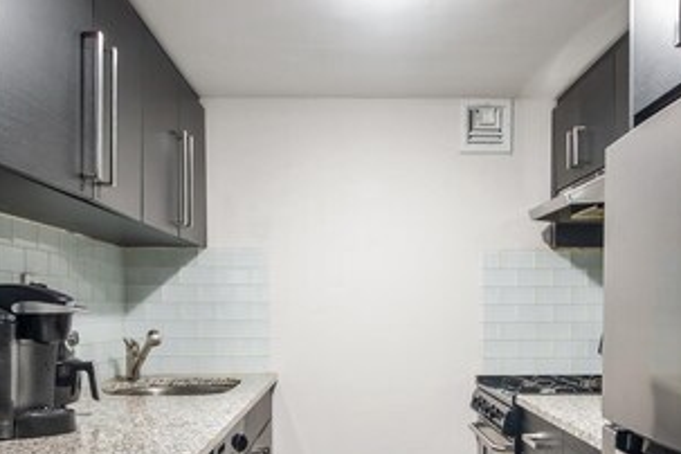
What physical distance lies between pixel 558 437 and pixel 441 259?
1.27 m

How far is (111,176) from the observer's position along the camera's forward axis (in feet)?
5.78

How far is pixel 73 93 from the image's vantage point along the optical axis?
5.16 ft

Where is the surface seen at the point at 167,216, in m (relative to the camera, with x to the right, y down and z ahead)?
(-0.63, -0.02, 2.37)

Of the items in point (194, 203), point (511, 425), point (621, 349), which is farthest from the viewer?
point (194, 203)

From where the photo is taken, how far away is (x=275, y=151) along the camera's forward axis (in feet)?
9.74

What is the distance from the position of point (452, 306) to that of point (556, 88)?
1.03m

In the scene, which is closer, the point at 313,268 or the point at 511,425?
the point at 511,425

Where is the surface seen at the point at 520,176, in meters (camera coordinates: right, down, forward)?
(0.81, -0.21, 2.93)

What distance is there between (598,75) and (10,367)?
6.89 feet

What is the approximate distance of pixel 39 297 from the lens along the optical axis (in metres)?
1.61

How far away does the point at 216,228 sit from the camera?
9.67ft

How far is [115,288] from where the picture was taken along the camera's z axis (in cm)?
283

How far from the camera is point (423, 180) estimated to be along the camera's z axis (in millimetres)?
2945

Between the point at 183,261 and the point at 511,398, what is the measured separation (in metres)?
1.58

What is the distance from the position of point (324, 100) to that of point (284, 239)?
652 millimetres

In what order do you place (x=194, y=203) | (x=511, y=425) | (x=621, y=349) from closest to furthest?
1. (x=621, y=349)
2. (x=511, y=425)
3. (x=194, y=203)

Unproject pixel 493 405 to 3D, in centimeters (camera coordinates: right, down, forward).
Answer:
(59, 69, 237)

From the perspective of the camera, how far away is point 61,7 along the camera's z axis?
155 cm

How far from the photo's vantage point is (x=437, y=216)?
2920mm

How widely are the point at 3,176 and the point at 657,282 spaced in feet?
4.30

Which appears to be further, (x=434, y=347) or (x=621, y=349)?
(x=434, y=347)
